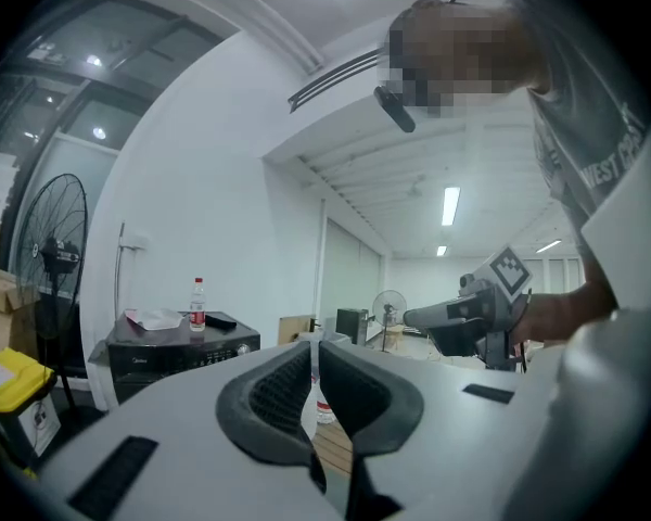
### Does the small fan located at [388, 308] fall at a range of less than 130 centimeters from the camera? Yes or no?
No

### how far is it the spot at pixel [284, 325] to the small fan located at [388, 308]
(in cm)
About 240.5 centimeters

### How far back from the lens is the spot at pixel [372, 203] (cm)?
About 274.1 centimeters

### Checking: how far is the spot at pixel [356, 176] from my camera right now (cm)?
About 208.4 centimeters

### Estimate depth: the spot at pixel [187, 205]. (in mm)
About 956 millimeters

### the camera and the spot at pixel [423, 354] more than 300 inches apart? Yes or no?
No

